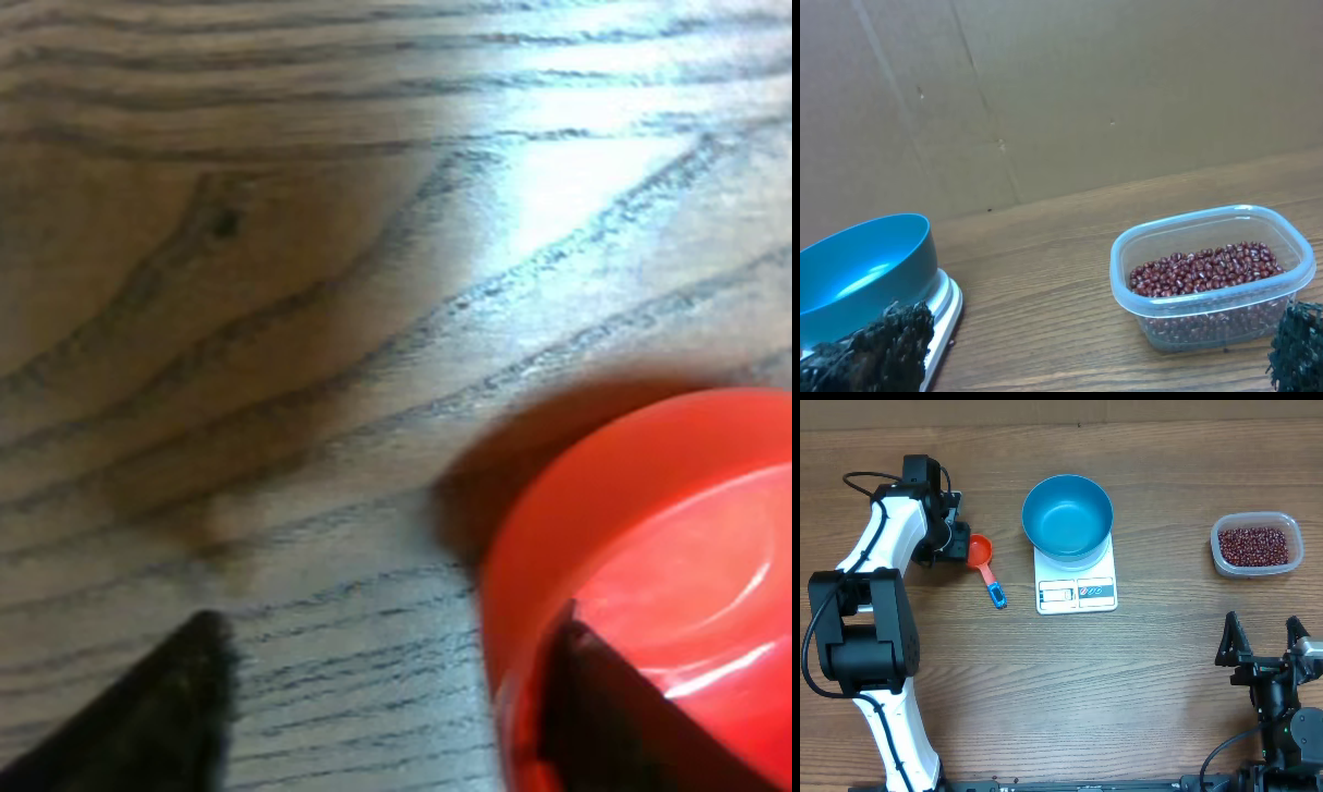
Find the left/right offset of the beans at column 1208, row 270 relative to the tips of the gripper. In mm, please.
right 89
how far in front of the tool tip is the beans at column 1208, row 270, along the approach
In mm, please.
186
